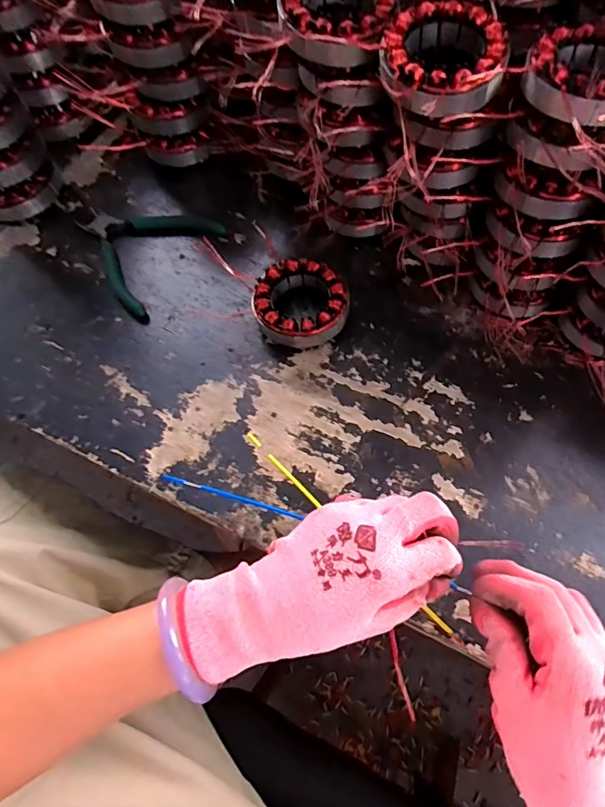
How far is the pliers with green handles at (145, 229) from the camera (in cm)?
48.7
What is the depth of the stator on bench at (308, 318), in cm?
44.0
